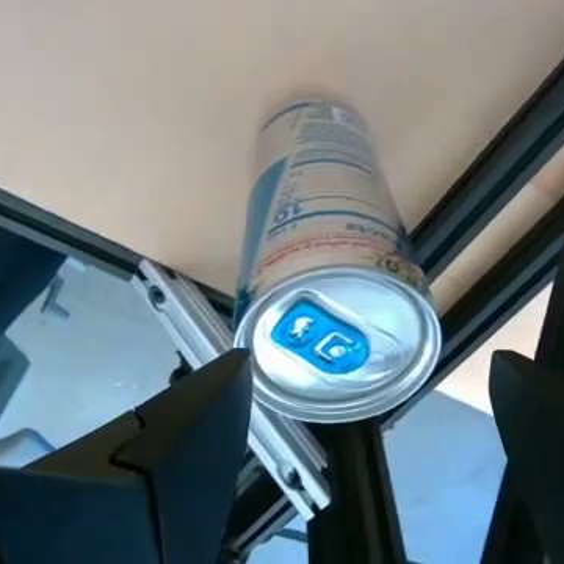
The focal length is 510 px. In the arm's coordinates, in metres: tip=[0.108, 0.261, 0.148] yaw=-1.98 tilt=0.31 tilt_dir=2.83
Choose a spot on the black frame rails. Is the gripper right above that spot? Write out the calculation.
Black frame rails: at (508, 157)
Going straight down, the gripper lands at: (369, 308)
Offset right in the picture ≈ 0.073 m
Offset up in the picture ≈ -0.013 m (measured in the arm's xy plane; from this camera angle, the point appears above the landing spot)
Picture right, in the arm's axes = (cos(yaw), sin(yaw)) = (cos(-1.98), sin(-1.98)) = (-0.398, -0.917)
Picture up, in the arm's axes = (-sin(yaw), cos(yaw)) = (0.917, -0.398)
Move = offset right × picture right + offset up × picture up = 0.073 × (-0.398, -0.917) + (-0.013) × (0.917, -0.398) = (-0.041, -0.062) m
Target = tip + move = (0.108, 0.261) + (-0.041, -0.062) = (0.067, 0.199) m
Length of the move = √((-0.041)² + (-0.062)²) = 0.074 m
Lined up (within 0.02 m)? 0.074 ≥ 0.02, so no
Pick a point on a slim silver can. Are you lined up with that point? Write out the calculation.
Slim silver can: at (320, 220)
Going straight down, the gripper lands at: (369, 308)
Offset right in the picture ≈ -0.011 m
Offset up in the picture ≈ 0.014 m
Picture right, in the arm's axes = (cos(yaw), sin(yaw)) = (cos(-1.98), sin(-1.98)) = (-0.398, -0.917)
Picture up, in the arm's axes = (-sin(yaw), cos(yaw)) = (0.917, -0.398)
Move = offset right × picture right + offset up × picture up = -0.011 × (-0.398, -0.917) + 0.014 × (0.917, -0.398) = (0.017, 0.005) m
Target = tip + move = (0.108, 0.261) + (0.017, 0.005) = (0.125, 0.266) m
Length of the move = √(0.017² + 0.005²) = 0.018 m
Lined up (within 0.02 m)? 0.018 < 0.02, so yes
